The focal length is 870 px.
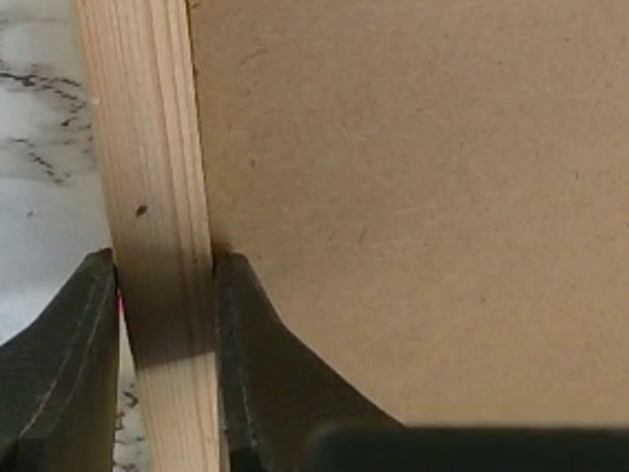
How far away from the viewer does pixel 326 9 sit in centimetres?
13.6

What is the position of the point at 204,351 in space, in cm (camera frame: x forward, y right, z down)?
(15.6, -2.0, 2.0)

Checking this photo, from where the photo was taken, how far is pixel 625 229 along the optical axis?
177mm

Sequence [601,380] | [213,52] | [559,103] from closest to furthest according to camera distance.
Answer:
[213,52], [559,103], [601,380]

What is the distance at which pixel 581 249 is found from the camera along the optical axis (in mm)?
177

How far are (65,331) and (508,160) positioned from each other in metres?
0.090

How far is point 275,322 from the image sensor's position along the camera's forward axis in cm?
11.0

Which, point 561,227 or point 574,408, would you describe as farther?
point 574,408

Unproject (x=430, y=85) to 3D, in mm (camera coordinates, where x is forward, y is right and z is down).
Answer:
(148, 19, -26)

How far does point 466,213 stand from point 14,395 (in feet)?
0.331

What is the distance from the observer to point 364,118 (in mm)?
149

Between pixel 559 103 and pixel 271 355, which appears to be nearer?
pixel 271 355

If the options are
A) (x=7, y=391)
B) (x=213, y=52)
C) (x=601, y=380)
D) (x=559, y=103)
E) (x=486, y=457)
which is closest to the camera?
(x=486, y=457)

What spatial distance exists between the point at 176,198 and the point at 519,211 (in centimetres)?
6.7

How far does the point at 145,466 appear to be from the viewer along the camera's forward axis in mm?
187

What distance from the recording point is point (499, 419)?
0.198 metres

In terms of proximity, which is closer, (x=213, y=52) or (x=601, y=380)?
(x=213, y=52)

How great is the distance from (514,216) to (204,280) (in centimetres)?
6.0

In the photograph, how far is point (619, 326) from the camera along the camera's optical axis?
0.192 meters

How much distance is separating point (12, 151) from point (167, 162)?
0.027 metres

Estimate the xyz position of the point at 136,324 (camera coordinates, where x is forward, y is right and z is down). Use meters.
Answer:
(0.148, -0.031, 0.015)

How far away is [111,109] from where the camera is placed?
0.415 feet

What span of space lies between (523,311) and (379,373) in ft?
0.103
